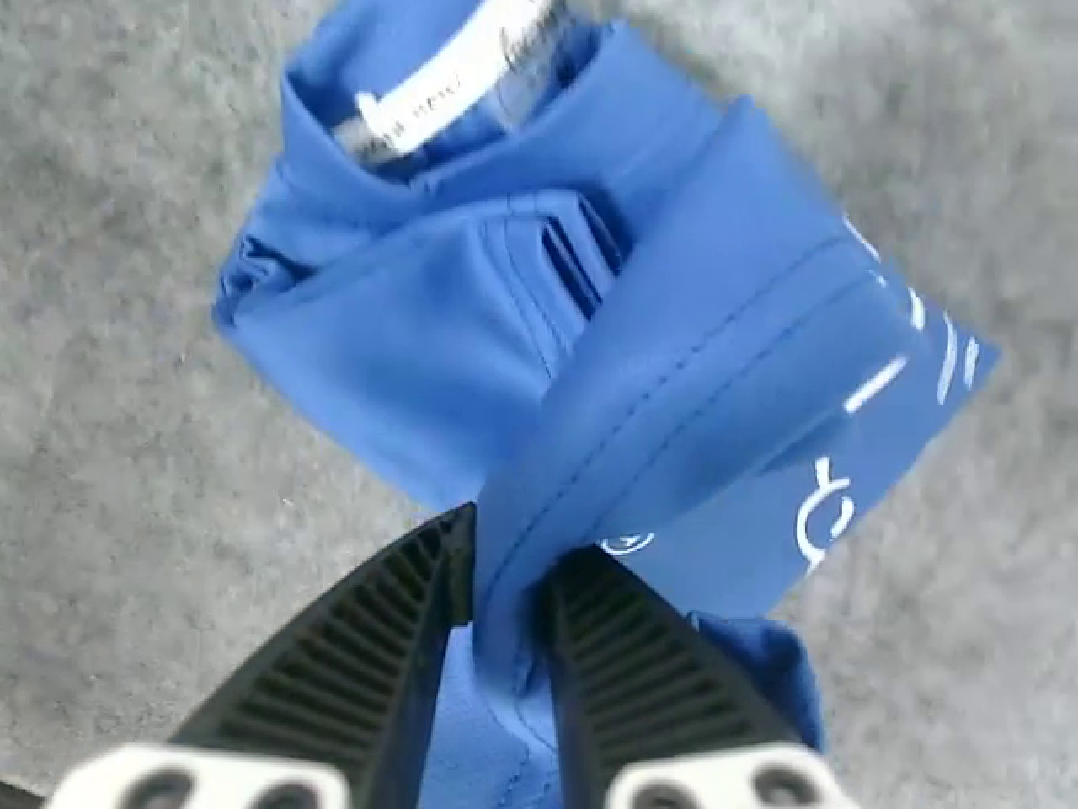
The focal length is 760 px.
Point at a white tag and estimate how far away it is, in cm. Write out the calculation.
Pixel: (502, 32)
Opposite edges: (438, 52), (475, 104)
Size in the image = √((475 − 438)² + (104 − 52)²) = 64 px
True size ≈ 1.4 cm
Distance = focal length × true size ÷ size in the image = 760 × 1.4 ÷ 64 = 16.6 cm
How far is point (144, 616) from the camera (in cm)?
24.6
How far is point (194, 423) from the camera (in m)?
0.22
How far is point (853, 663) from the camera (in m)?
0.25
